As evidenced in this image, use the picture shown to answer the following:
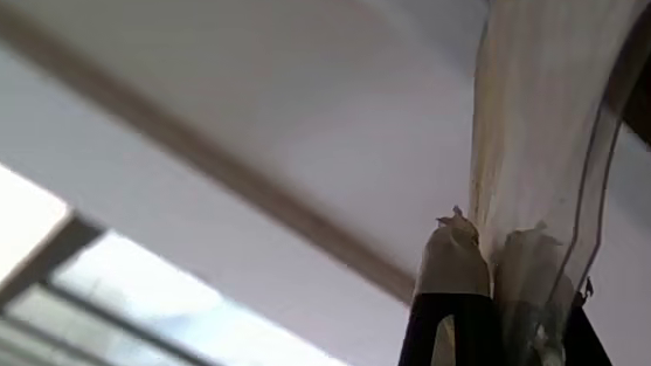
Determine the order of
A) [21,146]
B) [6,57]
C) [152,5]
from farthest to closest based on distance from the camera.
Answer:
[21,146]
[6,57]
[152,5]

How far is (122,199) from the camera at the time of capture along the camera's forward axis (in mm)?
1093

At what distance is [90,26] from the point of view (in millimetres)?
802

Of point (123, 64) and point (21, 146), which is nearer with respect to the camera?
point (123, 64)

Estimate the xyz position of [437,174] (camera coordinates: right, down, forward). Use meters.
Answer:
(0.112, -0.008, 0.755)

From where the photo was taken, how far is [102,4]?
0.761 meters

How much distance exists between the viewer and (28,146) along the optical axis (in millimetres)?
1065

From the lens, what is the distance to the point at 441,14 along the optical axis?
0.243 meters

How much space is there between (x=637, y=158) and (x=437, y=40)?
8.2cm

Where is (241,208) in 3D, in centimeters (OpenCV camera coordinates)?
(-9.9, 3.3, 95.2)

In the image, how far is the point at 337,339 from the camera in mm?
1242

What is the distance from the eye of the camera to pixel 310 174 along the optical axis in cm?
87.0

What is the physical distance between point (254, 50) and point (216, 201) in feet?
0.970

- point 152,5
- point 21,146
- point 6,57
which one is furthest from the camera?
point 21,146

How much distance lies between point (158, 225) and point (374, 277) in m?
0.327

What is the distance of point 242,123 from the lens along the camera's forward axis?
83.7 centimetres

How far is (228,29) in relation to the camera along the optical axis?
27.79 inches

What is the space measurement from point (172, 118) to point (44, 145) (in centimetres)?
22.9

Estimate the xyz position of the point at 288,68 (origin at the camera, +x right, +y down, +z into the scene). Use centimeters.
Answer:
(-3.1, -10.1, 71.4)

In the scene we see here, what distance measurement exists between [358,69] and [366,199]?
222 mm

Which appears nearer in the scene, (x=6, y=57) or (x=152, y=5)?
(x=152, y=5)

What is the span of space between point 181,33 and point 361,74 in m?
0.181
